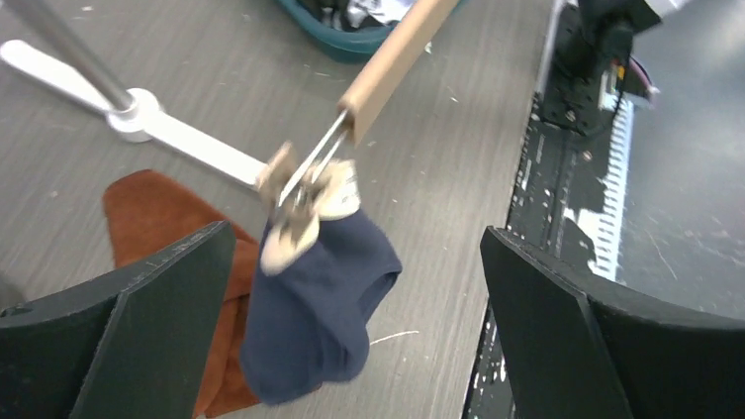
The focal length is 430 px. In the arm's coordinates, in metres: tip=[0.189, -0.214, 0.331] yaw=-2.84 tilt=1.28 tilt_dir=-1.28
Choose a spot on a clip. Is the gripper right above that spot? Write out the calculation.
Clip: at (304, 196)
Spot straight below the gripper: (345, 321)
Gap right in the picture: about -0.020 m
Gap up in the picture: about 0.019 m
Picture right, in the arm's axes = (cos(yaw), sin(yaw)) = (cos(-2.84), sin(-2.84)) = (-0.955, -0.297)
Picture up, in the arm's axes = (-sin(yaw), cos(yaw)) = (0.297, -0.955)
Move = gap right * picture right + gap up * picture up = -0.020 * (-0.955, -0.297) + 0.019 * (0.297, -0.955) = (0.025, -0.012) m
Target = tip + move = (0.189, -0.214) + (0.025, -0.012) = (0.214, -0.226) m
Length of the move = sqrt(0.025^2 + (-0.012)^2) = 0.028 m
Lined up (within 0.02 m)? 0.028 >= 0.02, so no
